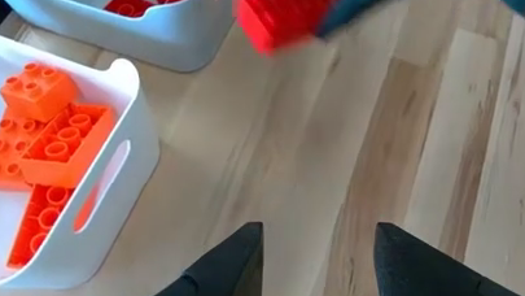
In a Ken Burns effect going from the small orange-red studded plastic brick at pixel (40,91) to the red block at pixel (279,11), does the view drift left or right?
right
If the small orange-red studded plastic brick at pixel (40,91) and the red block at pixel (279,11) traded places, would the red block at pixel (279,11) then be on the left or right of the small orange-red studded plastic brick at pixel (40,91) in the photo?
left
